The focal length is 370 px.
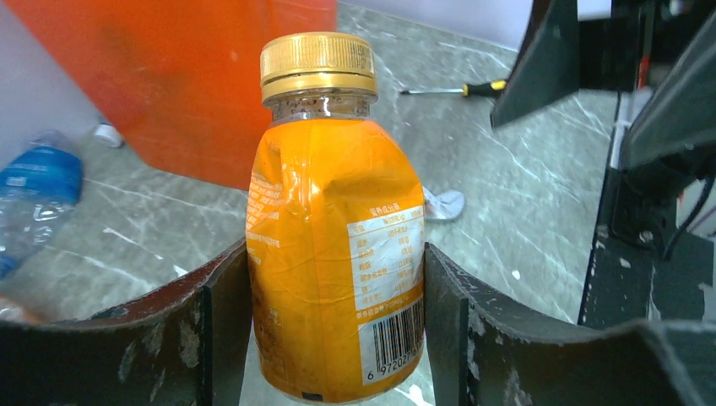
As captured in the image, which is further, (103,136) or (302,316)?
(103,136)

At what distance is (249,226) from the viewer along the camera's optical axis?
0.124m

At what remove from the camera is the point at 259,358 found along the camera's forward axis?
127 mm

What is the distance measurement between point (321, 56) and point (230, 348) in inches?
3.69

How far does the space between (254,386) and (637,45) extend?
16.05 inches

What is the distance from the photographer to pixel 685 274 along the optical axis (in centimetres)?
41.3

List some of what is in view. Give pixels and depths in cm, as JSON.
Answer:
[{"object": "bottle", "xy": [333, 237], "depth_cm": 10.7}, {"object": "small screwdriver", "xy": [480, 90], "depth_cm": 57.1}]

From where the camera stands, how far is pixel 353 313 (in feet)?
0.359

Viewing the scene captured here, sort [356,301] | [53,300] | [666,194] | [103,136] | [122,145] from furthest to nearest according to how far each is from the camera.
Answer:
1. [122,145]
2. [103,136]
3. [666,194]
4. [53,300]
5. [356,301]

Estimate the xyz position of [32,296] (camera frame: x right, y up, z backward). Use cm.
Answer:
(-36.4, -10.2, -40.5)

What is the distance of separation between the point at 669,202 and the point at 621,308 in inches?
6.60

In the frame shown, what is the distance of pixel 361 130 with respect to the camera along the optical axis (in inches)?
4.70

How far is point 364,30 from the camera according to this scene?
69.0 centimetres

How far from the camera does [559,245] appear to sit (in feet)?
1.438

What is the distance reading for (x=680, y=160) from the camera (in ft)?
1.336

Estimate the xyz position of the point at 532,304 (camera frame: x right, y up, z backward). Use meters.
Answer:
(0.193, -0.109, -0.399)

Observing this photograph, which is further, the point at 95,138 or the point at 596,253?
the point at 95,138

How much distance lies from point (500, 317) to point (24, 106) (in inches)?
24.62
